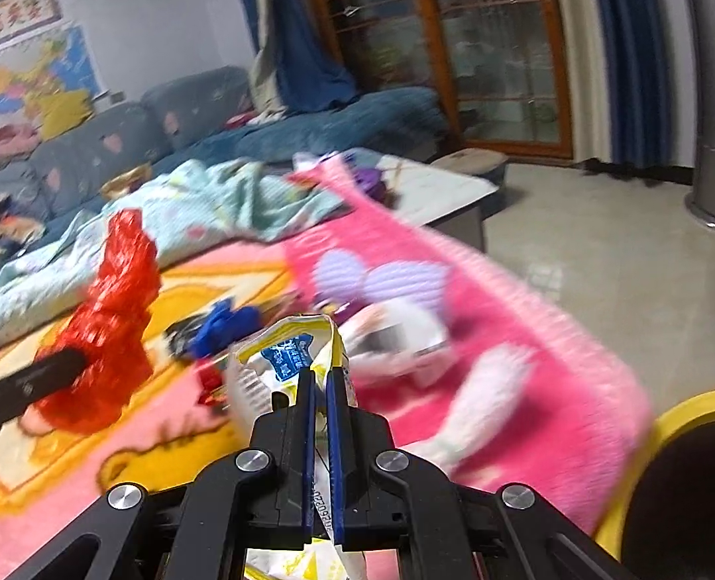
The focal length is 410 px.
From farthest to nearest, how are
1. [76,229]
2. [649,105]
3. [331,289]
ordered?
[649,105] → [76,229] → [331,289]

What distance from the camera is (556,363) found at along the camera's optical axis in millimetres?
270

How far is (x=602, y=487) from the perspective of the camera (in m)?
0.19

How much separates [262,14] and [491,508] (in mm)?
2761

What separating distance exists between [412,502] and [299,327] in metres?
0.09

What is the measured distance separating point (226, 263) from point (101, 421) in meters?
0.38

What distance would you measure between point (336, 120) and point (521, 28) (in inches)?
48.88

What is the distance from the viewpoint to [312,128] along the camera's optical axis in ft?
5.93

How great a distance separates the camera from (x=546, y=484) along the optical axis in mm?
198

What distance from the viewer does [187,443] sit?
27.9cm

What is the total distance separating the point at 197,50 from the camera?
2.77 metres

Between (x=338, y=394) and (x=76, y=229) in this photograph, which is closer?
(x=338, y=394)

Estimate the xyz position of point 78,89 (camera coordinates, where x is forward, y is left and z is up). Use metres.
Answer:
(2.112, 1.941, 1.429)

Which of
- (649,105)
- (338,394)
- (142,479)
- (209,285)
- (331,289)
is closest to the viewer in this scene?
(338,394)

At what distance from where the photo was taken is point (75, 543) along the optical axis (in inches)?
1.89

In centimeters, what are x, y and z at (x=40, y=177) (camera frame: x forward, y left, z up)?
(185.1, 191.8, 68.3)

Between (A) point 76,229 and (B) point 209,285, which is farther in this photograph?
(A) point 76,229

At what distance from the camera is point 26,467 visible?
264 mm

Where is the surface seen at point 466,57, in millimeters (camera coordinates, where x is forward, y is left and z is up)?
(2132, -698, 1407)

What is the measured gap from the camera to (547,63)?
1847 millimetres

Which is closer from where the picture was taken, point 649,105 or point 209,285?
point 209,285

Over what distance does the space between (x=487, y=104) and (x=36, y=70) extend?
3.03 m

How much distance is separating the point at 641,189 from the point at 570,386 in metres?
1.92
